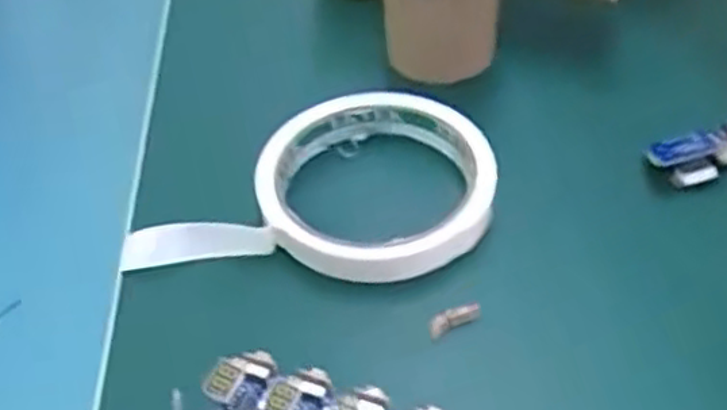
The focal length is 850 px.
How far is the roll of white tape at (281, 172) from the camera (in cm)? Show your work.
Endpoints: (126, 236), (485, 233)
True span ≈ 14.6 cm
Span in the image = sqrt((485 - 126)^2 + (236 - 233)^2) = 359 px
Depth = focal length * true span / span in the image = 850 * 14.6 / 359 = 34.6 cm
